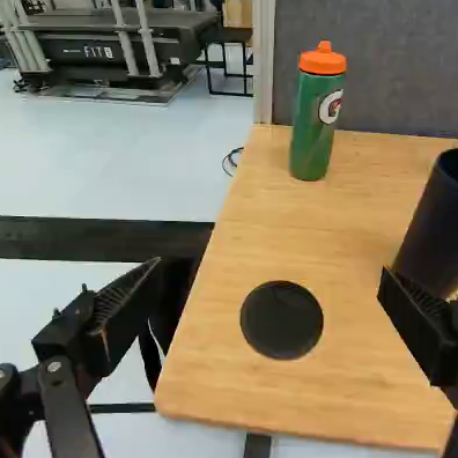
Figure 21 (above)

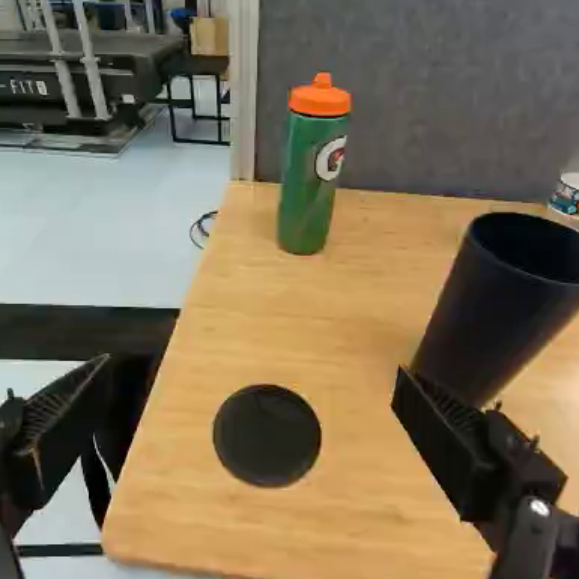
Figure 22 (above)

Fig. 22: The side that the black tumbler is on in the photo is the right.
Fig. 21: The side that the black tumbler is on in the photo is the right.
